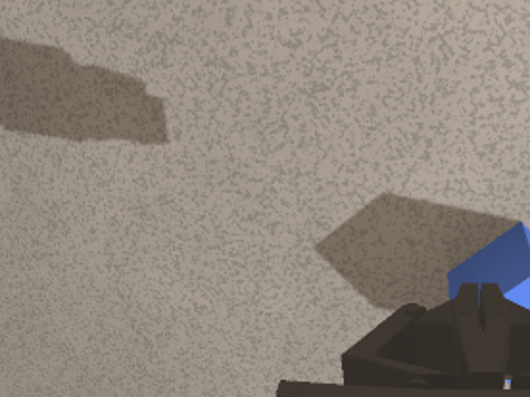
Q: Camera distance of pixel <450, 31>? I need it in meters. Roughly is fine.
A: 0.23 meters
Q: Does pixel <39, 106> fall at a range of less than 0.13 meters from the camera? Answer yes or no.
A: no
